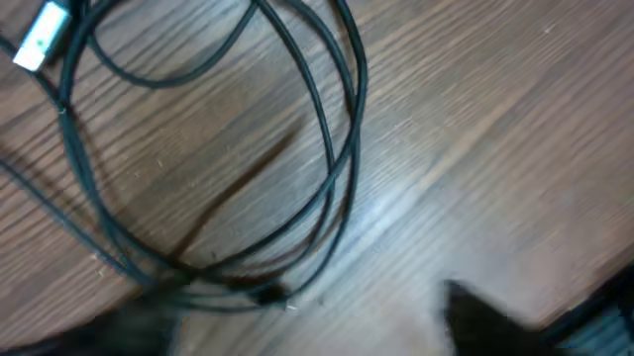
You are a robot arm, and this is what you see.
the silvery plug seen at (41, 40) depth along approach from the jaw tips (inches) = 2.8
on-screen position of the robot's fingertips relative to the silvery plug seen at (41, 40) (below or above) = below
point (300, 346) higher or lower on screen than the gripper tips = lower
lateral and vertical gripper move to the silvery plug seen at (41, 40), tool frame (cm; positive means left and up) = [+11.2, +6.6]
